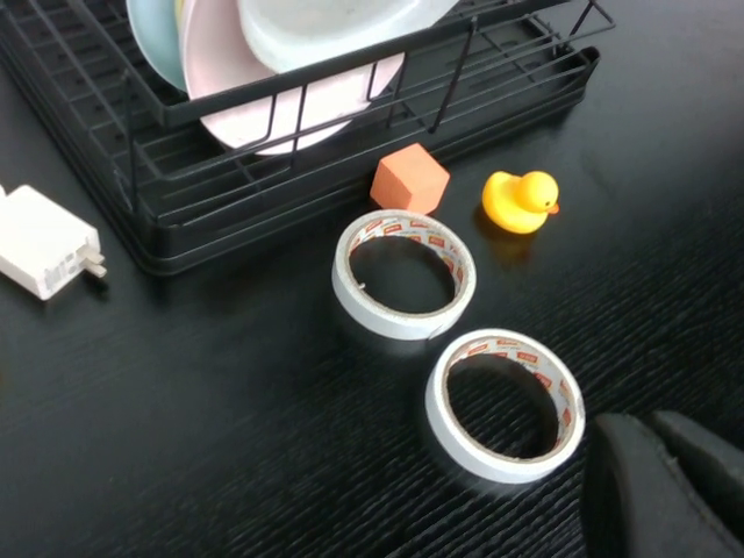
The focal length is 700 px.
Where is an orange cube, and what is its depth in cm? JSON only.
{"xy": [409, 183], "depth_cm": 48.9}
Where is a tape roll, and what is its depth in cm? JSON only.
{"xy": [486, 464], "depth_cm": 39.2}
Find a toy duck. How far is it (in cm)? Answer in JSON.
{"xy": [517, 202], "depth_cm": 51.1}
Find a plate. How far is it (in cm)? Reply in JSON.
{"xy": [221, 63], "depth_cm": 43.1}
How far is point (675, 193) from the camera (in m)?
0.587
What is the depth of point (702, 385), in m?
0.471
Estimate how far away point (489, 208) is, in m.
0.523
